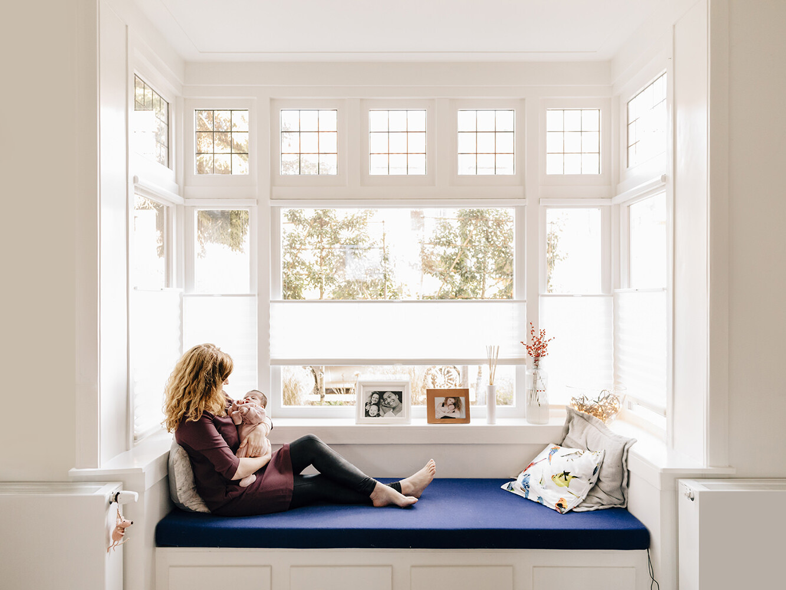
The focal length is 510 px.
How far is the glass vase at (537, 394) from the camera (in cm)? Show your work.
Endpoints: (537, 357), (537, 424)
Real size ≈ 37.7 cm
Size in pixels = 424 - 357 = 67 px
Depth = focal length · real size / size in pixels = 510 · 37.7 / 67 = 287.0 cm
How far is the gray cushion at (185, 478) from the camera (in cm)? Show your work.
Endpoints: (173, 440), (202, 512)
Real size ≈ 34.9 cm
Size in pixels = √((202 - 173)² + (512 - 440)²) = 78 px
Depth = focal length · real size / size in pixels = 510 · 34.9 / 78 = 228.2 cm
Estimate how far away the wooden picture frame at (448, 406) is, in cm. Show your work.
Endpoints: (427, 405), (469, 405)
Real size ≈ 24.4 cm
Size in pixels = 469 - 427 = 42 px
Depth = focal length · real size / size in pixels = 510 · 24.4 / 42 = 296.3 cm
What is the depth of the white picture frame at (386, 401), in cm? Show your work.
Endpoints: (356, 400), (410, 400)
Real size ≈ 31.5 cm
Size in pixels = 410 - 356 = 54 px
Depth = focal length · real size / size in pixels = 510 · 31.5 / 54 = 297.5 cm
